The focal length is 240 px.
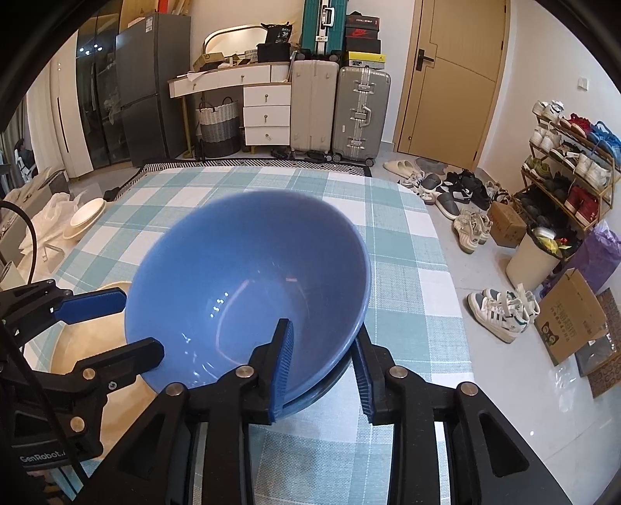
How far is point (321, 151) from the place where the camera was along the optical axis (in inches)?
62.82

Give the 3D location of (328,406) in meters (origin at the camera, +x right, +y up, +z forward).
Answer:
(0.005, -0.121, 0.184)

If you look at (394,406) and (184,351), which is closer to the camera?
(394,406)

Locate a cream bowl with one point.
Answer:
[77, 342]

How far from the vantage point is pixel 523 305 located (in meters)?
0.648

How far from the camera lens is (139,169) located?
1542mm

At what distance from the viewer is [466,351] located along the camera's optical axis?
0.226 m

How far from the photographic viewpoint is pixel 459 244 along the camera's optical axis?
108.3 centimetres

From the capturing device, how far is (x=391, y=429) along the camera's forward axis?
17.0 centimetres

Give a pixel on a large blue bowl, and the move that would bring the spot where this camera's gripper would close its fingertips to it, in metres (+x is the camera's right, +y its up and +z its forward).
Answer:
[240,287], offset (-0.073, 0.020, 0.073)

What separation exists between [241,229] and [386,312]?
0.176 m

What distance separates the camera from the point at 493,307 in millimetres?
731

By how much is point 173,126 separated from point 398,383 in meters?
2.267

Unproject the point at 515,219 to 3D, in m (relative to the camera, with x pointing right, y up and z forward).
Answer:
(1.160, 0.297, 1.054)

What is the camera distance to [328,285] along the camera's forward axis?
0.541 ft

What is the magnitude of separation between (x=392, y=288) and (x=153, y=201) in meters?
0.480

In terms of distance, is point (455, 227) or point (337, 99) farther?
point (337, 99)

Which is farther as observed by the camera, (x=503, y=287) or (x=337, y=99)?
(x=337, y=99)

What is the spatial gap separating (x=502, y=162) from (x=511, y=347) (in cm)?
179.2
